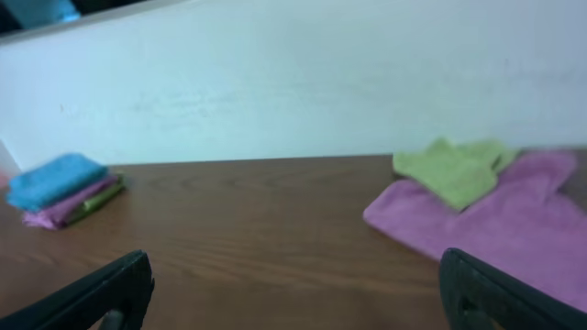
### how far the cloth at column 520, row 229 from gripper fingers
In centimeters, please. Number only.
39.5

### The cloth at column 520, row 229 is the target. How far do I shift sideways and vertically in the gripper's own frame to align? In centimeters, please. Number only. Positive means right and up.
[28.3, -15.5]

